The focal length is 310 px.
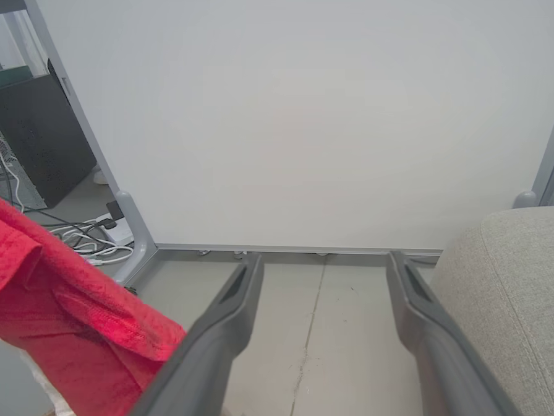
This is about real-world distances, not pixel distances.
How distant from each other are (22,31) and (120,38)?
2612mm

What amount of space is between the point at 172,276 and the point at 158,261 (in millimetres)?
95

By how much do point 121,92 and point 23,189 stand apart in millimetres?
920

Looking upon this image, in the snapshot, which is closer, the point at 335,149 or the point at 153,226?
the point at 335,149

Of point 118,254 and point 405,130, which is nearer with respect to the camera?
point 405,130

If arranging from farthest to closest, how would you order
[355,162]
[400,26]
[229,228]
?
[229,228], [355,162], [400,26]

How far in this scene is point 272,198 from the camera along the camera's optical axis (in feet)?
2.326

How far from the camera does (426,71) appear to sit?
492 mm

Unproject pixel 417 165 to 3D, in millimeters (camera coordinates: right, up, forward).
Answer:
(282, 85, 587)

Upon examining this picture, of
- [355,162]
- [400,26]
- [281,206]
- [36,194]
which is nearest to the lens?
[400,26]

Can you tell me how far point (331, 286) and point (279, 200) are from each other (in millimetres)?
238

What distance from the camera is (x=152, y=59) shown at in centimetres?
58.9

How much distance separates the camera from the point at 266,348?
24.02 inches

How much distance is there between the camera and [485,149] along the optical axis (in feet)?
1.762

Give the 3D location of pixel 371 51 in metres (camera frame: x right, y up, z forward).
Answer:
(0.158, 0.261, 0.496)

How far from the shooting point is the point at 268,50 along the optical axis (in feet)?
1.754

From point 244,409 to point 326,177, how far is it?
451 millimetres

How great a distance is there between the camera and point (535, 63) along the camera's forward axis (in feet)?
1.454

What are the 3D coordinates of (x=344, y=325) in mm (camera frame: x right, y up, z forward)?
(138, -244, 622)

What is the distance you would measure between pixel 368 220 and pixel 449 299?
350 mm

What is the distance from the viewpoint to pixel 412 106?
0.529 meters

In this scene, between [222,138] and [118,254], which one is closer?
[222,138]

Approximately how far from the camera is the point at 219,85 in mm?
589
